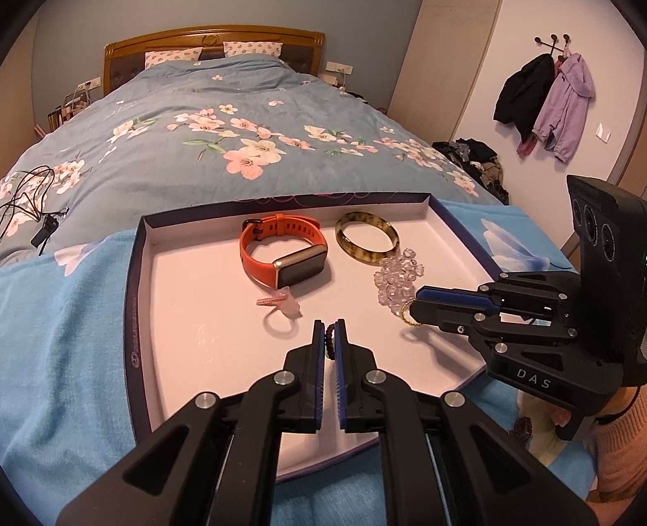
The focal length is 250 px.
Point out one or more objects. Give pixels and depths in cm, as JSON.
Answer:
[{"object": "shallow white tray", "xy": [143, 286], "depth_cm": 14.1}]

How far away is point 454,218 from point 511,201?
156.3cm

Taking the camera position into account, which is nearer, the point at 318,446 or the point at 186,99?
the point at 318,446

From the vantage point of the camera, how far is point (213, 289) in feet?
0.54

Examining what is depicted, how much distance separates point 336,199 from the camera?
0.750ft

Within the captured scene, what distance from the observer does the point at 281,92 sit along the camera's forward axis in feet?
3.23

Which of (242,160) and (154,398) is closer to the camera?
(154,398)

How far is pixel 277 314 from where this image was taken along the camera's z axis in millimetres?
164

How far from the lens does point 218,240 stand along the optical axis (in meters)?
0.20

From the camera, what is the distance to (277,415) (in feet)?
0.22

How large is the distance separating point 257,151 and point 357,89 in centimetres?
217.2

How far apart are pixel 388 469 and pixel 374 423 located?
2.0 cm

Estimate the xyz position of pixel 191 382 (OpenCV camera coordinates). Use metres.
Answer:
(-0.076, 0.068, 0.120)

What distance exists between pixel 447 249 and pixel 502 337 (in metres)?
0.16

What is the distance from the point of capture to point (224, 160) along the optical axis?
14.98 inches

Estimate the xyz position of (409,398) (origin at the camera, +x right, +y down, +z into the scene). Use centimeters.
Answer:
(2.6, 4.2, 6.7)

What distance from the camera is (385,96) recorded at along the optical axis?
6.974 ft

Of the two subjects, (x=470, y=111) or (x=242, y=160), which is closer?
(x=242, y=160)
